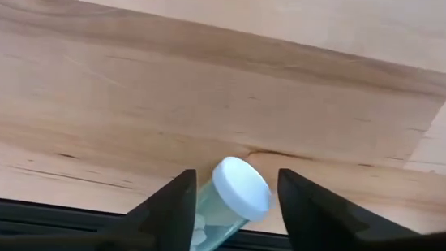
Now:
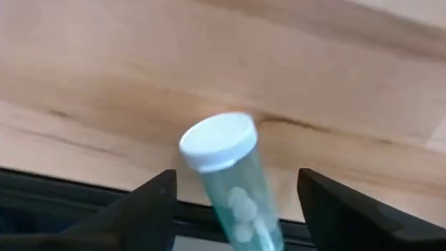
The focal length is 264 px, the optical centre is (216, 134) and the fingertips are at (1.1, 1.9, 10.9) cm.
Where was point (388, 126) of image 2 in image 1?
[367, 152]
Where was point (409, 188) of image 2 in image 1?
[391, 202]
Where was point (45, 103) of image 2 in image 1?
[53, 148]
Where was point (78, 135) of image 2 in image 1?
[86, 172]
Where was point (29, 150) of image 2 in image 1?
[44, 186]
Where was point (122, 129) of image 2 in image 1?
[126, 166]
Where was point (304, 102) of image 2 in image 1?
[287, 136]
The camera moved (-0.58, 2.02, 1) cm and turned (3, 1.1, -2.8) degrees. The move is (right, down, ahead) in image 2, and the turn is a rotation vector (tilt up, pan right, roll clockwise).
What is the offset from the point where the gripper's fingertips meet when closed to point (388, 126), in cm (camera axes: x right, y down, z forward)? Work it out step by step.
Same point in image 1: (367, 152)
Lens distortion: small
With the camera's turn undone = (367, 152) rotated by (-3, -1.1, 2.8) degrees = (360, 173)
Shift in y = 173 - 126 = 47 px
Pixels from centre = 173 - 134 = 39 px
Depth = (focal length · move down - pixels from centre · move ahead) / shift = (264 · 2.02 - 39 · 1) / 47 = (533.28 - 39) / 47 = 494.28 / 47 = 10.5 cm
Right of the camera = (x - centre x) · depth / focal length = (388 - 216) · 10.5 / 264 = 6.8 cm
Down from the camera = (y - centre y) · depth / focal length = (126 - 134) · 10.5 / 264 = -0.3 cm
From the fingertips = (right, down, depth) - fingertips = (6.8, -0.3, 10.5) - (1.1, 1.9, 10.9) = (5.7, -2.2, -0.4) cm
Between the fingers? no
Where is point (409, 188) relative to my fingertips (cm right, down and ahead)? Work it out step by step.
Same point in image 1: (391, 202)
Lens distortion: small
With the camera's turn undone = (391, 202) rotated by (-3, -1.1, 2.8) degrees = (383, 224)
Shift in y = 224 - 188 = 36 px
Pixels from centre = 224 - 134 = 90 px
Depth = (focal length · move down - pixels from centre · move ahead) / shift = (264 · 2.02 - 90 · 1) / 36 = (533.28 - 90) / 36 = 443.28 / 36 = 12.3 cm
Right of the camera = (x - centre x) · depth / focal length = (409 - 216) · 12.3 / 264 = 9.0 cm
Down from the camera = (y - centre y) · depth / focal length = (188 - 134) · 12.3 / 264 = 2.5 cm
From the fingertips = (right, down, depth) - fingertips = (9.0, 2.5, 12.3) - (1.1, 1.9, 10.9) = (7.9, 0.6, 1.4) cm
Between the fingers? no
